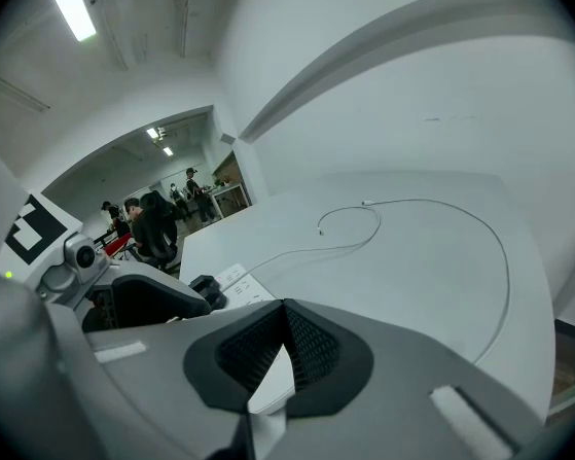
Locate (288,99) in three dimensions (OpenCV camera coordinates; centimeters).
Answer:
(0.8, -118.5, 114.1)

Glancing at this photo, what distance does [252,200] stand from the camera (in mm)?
2777

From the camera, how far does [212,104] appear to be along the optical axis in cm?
185.2

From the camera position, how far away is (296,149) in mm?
1422

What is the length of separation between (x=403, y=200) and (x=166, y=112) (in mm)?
2917

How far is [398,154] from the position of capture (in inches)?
27.43

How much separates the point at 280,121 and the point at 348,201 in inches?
56.05

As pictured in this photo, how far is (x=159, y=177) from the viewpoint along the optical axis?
4.209 metres

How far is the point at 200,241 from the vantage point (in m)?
0.584

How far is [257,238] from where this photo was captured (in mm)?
450

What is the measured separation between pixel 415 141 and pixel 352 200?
0.571m

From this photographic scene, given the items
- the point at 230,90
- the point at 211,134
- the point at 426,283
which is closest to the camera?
the point at 426,283

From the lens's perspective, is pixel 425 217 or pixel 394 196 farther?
pixel 394 196

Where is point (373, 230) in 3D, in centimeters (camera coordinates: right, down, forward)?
(18.6, 0.1, 30.6)

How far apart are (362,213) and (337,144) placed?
869 millimetres

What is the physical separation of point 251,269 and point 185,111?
9.008ft

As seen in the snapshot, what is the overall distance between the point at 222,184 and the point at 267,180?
2.499 meters

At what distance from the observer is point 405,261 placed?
0.205 meters

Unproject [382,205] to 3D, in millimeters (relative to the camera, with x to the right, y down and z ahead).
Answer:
(269, -69, 394)

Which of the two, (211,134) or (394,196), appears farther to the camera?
(211,134)

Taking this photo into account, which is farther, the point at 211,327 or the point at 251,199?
the point at 251,199

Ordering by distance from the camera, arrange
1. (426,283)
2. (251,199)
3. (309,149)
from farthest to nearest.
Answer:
1. (251,199)
2. (309,149)
3. (426,283)

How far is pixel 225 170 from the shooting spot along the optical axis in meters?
4.256
